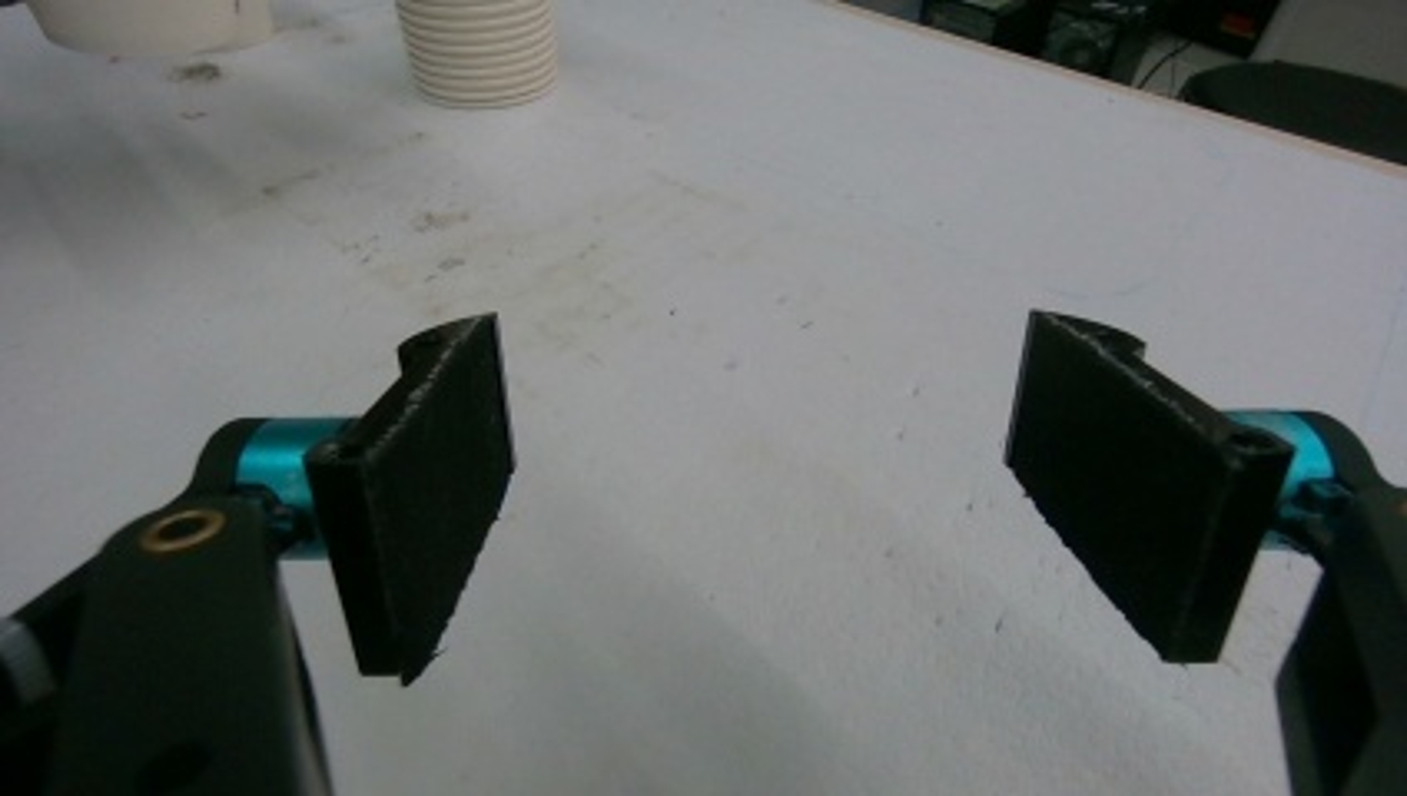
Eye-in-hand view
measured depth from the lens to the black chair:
89.4 cm
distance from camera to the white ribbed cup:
33.1 cm
